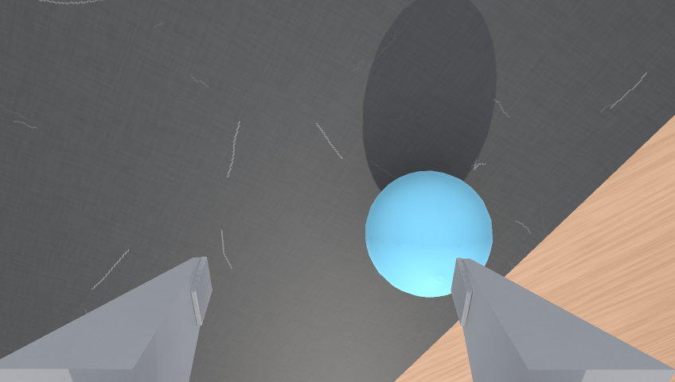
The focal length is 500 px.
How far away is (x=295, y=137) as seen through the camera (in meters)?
0.231

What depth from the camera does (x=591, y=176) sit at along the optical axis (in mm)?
249

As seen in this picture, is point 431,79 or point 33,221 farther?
point 33,221

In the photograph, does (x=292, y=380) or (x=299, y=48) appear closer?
(x=299, y=48)

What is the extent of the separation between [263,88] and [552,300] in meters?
0.212

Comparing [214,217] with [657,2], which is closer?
[657,2]

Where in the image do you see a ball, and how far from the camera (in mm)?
(427, 231), 201 mm

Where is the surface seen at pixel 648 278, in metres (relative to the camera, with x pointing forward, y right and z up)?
(0.293, 0.181, -0.051)

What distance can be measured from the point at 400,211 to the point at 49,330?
0.763 ft

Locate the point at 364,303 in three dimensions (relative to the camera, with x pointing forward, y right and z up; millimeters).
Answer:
(297, 16, -66)

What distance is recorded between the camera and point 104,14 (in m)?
0.197

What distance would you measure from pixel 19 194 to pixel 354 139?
0.165 meters

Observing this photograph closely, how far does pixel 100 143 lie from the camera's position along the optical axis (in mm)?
230

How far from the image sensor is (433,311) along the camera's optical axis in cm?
30.3

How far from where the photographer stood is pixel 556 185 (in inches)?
9.88

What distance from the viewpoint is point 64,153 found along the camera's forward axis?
0.762 feet

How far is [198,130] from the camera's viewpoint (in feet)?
0.746

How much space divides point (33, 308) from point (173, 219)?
0.368 ft
